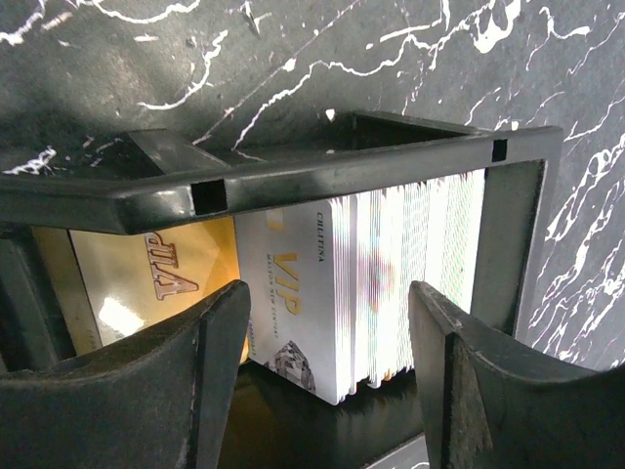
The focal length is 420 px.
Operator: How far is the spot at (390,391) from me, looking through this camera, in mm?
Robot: 174
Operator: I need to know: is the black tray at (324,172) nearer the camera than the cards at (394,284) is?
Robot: Yes
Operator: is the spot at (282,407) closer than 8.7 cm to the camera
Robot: No
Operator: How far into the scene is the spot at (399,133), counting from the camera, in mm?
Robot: 165
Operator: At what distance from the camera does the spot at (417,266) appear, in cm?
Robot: 15.3
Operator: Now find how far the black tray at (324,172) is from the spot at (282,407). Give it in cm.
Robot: 10.9
